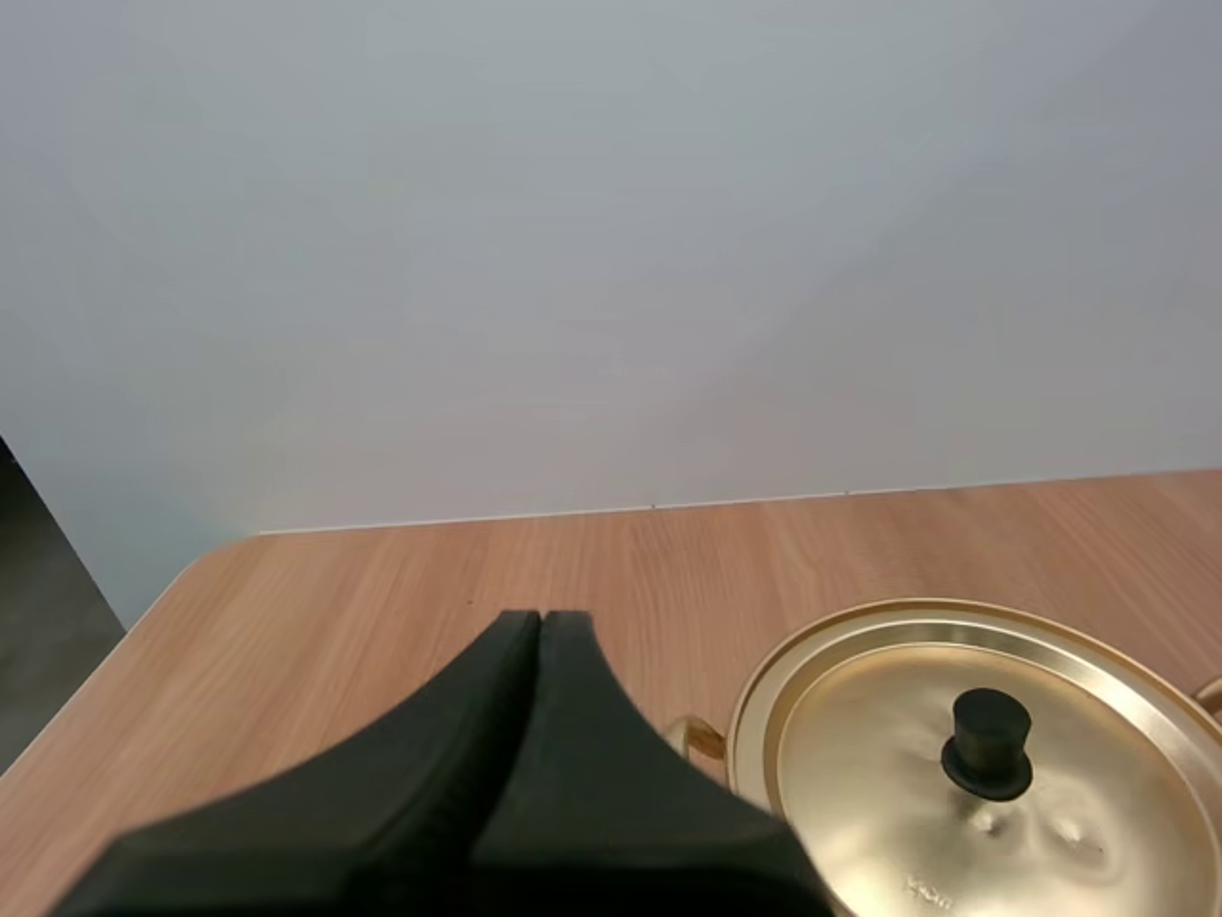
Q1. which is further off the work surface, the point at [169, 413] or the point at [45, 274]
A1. point at [45, 274]

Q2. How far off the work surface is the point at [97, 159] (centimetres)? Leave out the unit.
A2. 26.9

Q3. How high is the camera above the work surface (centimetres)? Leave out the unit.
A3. 29.9

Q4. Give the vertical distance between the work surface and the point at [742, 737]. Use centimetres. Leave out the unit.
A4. 7.2

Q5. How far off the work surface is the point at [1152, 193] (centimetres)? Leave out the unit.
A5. 19.4

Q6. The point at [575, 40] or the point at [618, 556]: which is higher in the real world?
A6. point at [575, 40]

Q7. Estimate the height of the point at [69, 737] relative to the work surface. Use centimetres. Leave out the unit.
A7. 0.0

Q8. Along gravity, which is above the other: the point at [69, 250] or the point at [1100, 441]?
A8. point at [69, 250]

